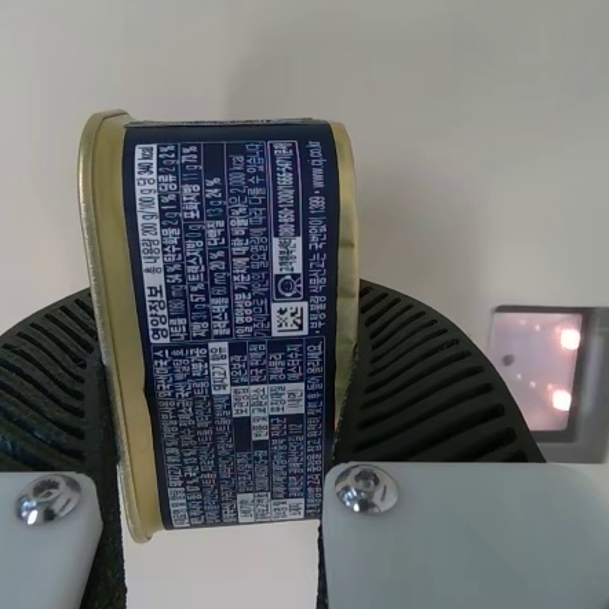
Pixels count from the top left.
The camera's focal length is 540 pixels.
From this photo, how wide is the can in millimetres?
Something like 46 mm.
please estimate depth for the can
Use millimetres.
Estimated at 96 mm.
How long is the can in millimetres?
Around 77 mm long.
